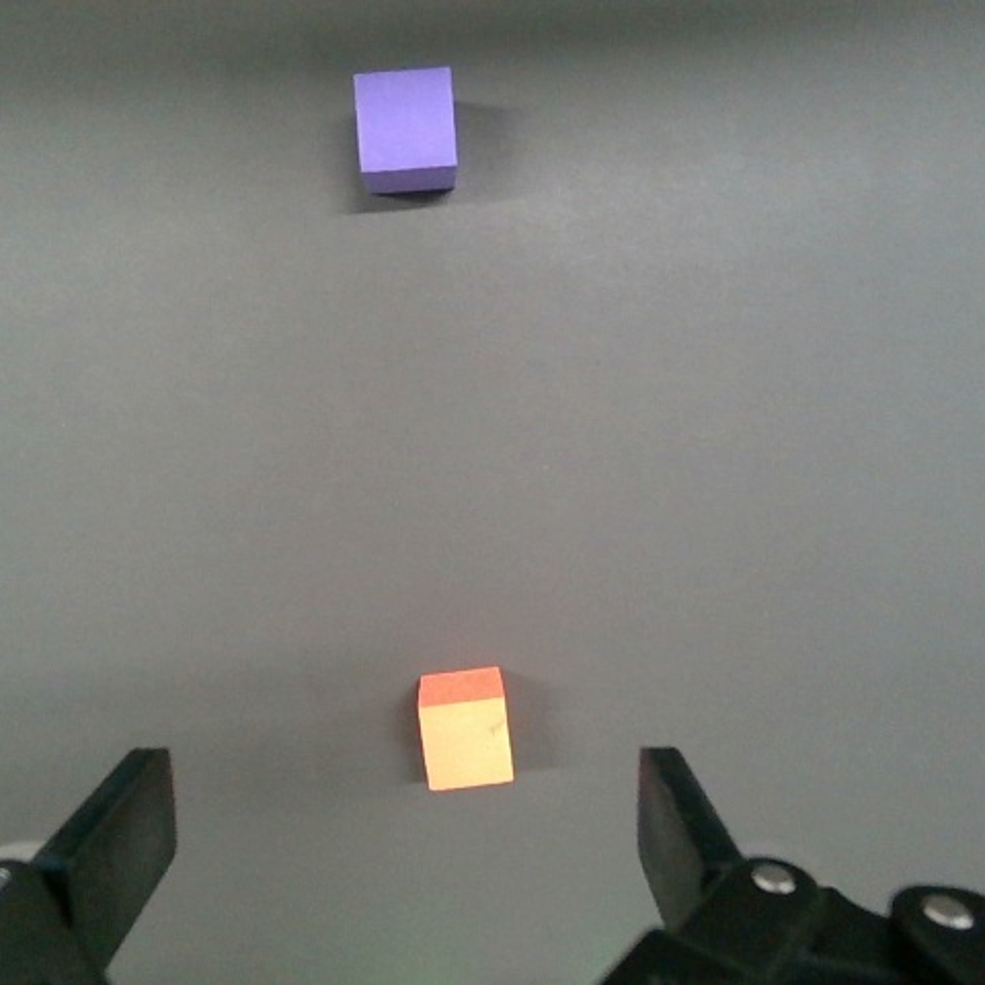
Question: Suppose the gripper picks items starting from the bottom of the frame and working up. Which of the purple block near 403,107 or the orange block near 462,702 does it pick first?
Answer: the orange block

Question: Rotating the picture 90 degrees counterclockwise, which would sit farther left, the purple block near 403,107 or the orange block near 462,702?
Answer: the purple block

